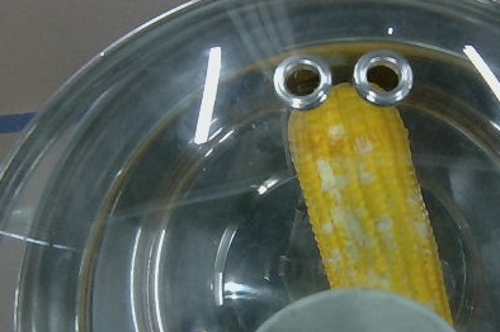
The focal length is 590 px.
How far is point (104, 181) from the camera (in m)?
0.202
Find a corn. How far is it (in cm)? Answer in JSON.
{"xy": [352, 157], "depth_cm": 22.6}
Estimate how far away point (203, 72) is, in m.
0.204
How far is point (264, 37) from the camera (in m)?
0.200
